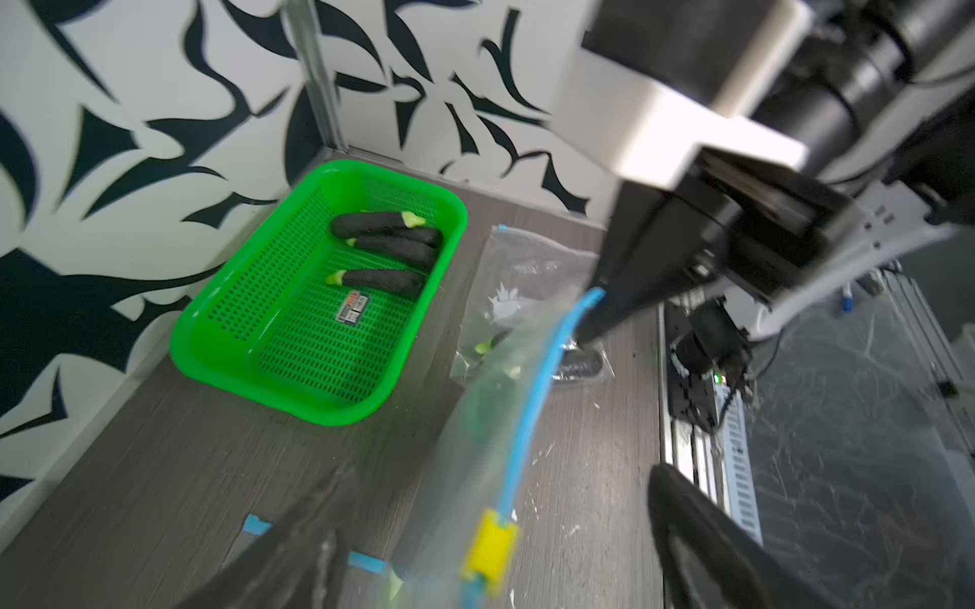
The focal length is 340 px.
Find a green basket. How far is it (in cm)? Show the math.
Pixel: (262, 341)
Edges: (264, 403), (371, 165)
Apparent span = sqrt((371 - 264)^2 + (403 - 165)^2) = 261 px
True span ≈ 36.9 cm
Distance = focal length * true span / apparent span = 340 * 36.9 / 261 = 48.1 cm
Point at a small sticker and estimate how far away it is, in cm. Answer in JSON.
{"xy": [353, 307], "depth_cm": 52.8}
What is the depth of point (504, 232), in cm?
65.2
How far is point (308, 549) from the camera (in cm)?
7.4
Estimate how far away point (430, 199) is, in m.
0.563
